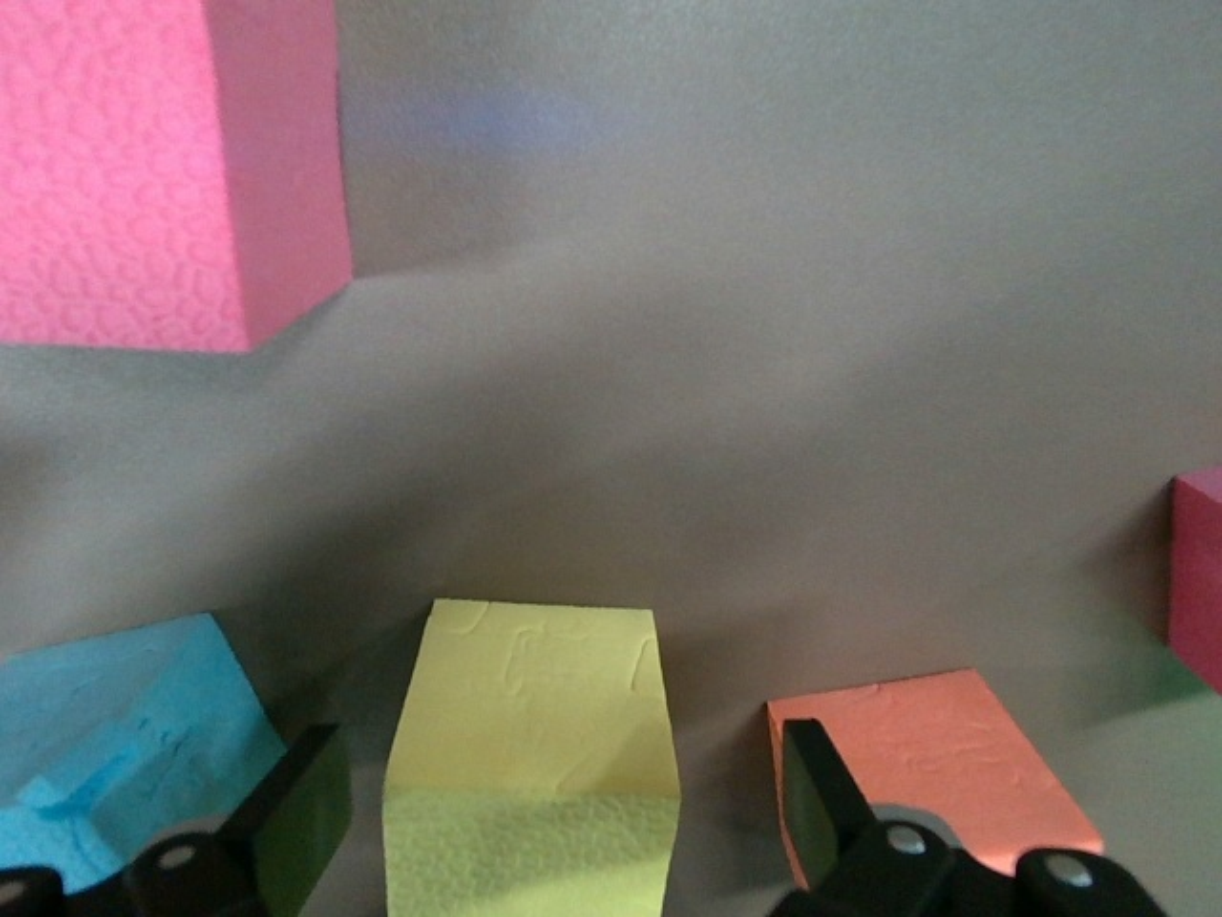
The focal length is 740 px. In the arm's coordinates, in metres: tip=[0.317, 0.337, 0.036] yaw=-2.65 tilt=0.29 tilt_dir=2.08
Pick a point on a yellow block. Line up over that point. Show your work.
Yellow block: pixel (535, 765)
Spot straight below the gripper: (566, 730)
Offset right in the picture ≈ -0.006 m
Offset up in the picture ≈ 0.002 m
Picture right, in the arm's axes = (cos(yaw), sin(yaw)) = (cos(-2.65), sin(-2.65)) = (-0.882, -0.472)
Picture up, in the arm's axes = (-sin(yaw), cos(yaw)) = (0.472, -0.882)
Move = offset right × picture right + offset up × picture up = -0.006 × (-0.882, -0.472) + 0.002 × (0.472, -0.882) = (0.006, 0.001) m
New position = tip + move = (0.317, 0.337) + (0.006, 0.001) = (0.323, 0.338) m
Length of the move = √(0.006² + 0.001²) = 0.006 m
Lined up already (within 0.02 m)? 0.006 < 0.02, so yes
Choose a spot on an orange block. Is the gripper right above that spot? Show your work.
Orange block: pixel (927, 755)
Spot straight below the gripper: (566, 730)
Offset right in the picture ≈ 0.092 m
Offset up in the picture ≈ -0.027 m
Picture right, in the arm's axes = (cos(yaw), sin(yaw)) = (cos(-2.65), sin(-2.65)) = (-0.882, -0.472)
Picture up, in the arm's axes = (-sin(yaw), cos(yaw)) = (0.472, -0.882)
Move = offset right × picture right + offset up × picture up = 0.092 × (-0.882, -0.472) + (-0.027) × (0.472, -0.882) = (-0.094, -0.020) m
New position = tip + move = (0.317, 0.337) + (-0.094, -0.020) = (0.223, 0.317) m
Length of the move = √((-0.094)² + (-0.020)²) = 0.096 m
Lined up (within 0.02 m)? 0.096 ≥ 0.02, so no
